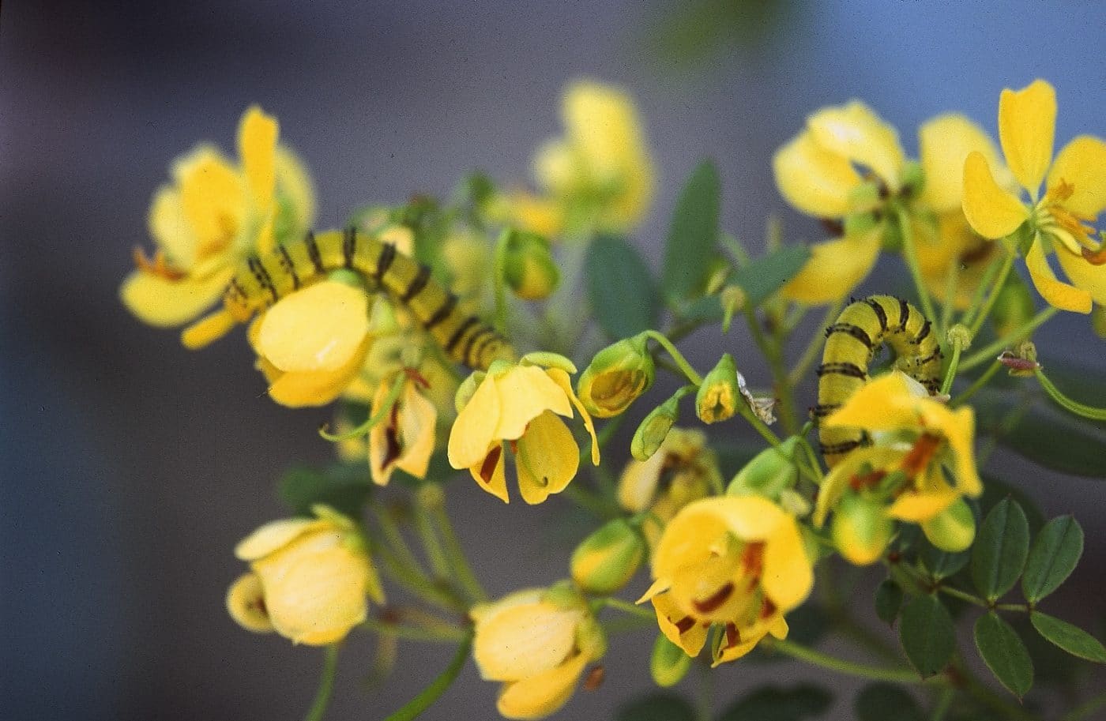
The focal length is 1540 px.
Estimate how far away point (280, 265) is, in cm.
19.3
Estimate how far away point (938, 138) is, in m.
0.204
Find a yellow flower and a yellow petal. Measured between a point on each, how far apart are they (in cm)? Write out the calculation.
Yellow flower: at (217, 221), depth ≈ 22.4 cm
Yellow petal: at (314, 328), depth ≈ 18.3 cm
Offset across the image ≈ 2.6 cm
Depth offset = 22.4 - 18.3 = 4.1 cm
Distance = sqrt(offset across the image^2 + depth offset^2) = sqrt(2.6^2 + 4.1^2) = 4.9 cm
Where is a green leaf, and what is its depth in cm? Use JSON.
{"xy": [693, 234], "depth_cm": 22.6}
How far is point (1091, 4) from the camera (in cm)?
24.4
